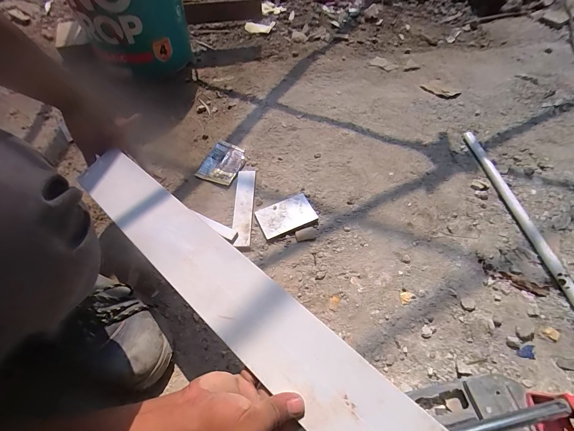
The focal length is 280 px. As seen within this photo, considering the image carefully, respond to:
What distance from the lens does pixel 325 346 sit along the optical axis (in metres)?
0.27

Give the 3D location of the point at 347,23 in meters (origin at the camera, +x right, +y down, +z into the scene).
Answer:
(0.252, -0.796, 1.166)

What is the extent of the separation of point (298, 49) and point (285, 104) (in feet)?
1.15

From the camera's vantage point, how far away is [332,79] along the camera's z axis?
0.86 m

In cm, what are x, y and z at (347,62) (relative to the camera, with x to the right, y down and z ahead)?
(19.8, -50.0, 91.5)

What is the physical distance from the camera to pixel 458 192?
59.5 cm

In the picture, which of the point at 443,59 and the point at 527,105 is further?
the point at 443,59

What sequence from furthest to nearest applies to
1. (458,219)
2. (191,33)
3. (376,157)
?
(191,33) > (376,157) > (458,219)

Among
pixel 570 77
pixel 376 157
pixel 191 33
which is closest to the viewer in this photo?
pixel 376 157

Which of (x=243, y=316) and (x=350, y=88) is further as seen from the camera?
(x=350, y=88)

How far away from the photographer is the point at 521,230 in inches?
21.51

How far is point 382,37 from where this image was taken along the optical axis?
1.04m

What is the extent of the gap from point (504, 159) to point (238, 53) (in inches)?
34.05

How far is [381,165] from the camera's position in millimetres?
643

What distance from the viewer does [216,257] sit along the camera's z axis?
34.1 cm

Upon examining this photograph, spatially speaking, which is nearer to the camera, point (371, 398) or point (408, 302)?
point (371, 398)

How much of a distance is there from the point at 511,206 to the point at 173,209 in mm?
644

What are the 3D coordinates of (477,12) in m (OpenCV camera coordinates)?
(0.734, -0.784, 1.083)

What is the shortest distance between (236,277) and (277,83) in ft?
2.32

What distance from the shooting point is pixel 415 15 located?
3.686 ft

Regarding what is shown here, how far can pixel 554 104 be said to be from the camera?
75.4cm

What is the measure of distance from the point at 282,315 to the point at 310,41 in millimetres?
1084

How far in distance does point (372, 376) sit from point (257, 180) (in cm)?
46.3
